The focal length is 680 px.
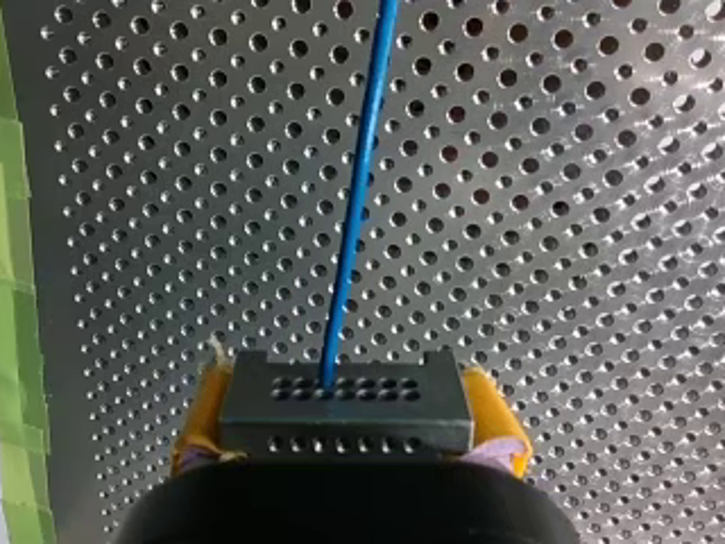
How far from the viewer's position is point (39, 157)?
38.1cm

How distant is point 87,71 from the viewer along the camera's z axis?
1.156ft

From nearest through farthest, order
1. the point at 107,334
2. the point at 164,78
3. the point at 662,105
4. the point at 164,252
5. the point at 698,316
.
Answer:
1. the point at 662,105
2. the point at 164,78
3. the point at 698,316
4. the point at 164,252
5. the point at 107,334

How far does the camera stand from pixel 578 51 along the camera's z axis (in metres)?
0.316

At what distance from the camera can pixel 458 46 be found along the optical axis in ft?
1.057

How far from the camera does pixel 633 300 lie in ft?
1.226

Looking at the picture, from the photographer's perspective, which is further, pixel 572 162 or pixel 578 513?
pixel 578 513

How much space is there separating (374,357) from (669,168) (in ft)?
0.627

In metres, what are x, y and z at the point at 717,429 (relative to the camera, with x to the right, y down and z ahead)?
(0.209, 0.093, 0.410)

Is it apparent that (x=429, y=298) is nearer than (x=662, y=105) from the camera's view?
No

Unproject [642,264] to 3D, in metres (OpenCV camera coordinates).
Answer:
(0.145, -0.004, 0.363)

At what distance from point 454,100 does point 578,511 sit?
0.941 feet

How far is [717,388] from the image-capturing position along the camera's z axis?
0.396 meters

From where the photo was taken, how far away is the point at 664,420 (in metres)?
0.409

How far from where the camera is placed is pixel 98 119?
0.364 meters

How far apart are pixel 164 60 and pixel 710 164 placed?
270mm

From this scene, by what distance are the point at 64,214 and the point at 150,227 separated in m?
0.053
